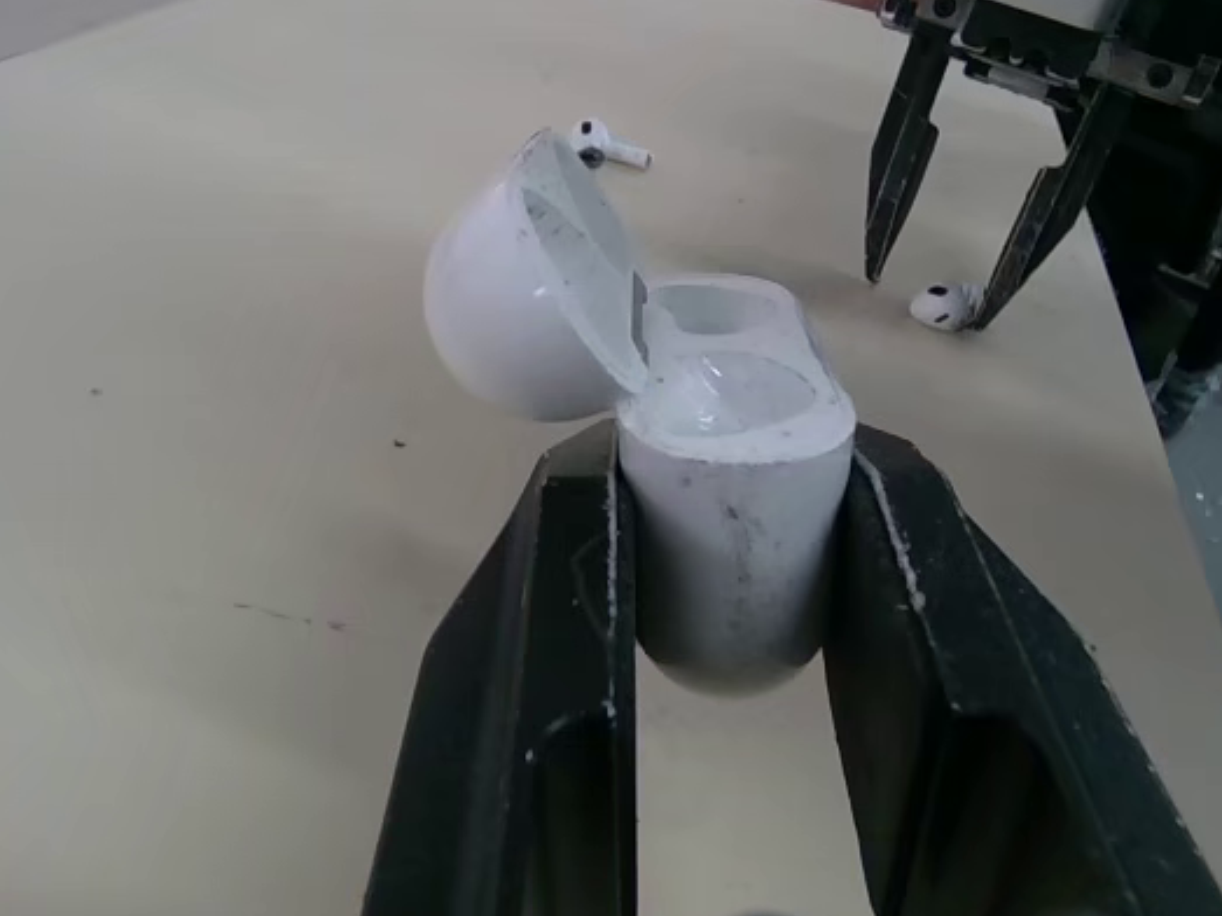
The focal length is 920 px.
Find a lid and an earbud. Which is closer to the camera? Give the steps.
Lid: pixel (533, 276), depth: about 6.6 cm
Earbud: pixel (611, 148), depth: about 31.7 cm
Compare the depths: 6.6 < 31.7
Closer to the camera: lid
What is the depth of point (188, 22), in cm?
35.2
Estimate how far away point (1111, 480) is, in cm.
22.9
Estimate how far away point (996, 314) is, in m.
0.27
